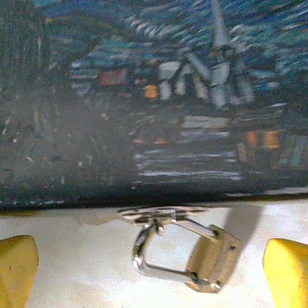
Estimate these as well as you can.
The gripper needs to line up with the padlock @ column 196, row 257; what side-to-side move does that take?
2.1 cm right.
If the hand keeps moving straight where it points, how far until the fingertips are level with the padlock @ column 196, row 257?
1.6 cm.
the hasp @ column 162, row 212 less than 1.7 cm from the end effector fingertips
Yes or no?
No.
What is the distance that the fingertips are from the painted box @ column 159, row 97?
5.8 cm.
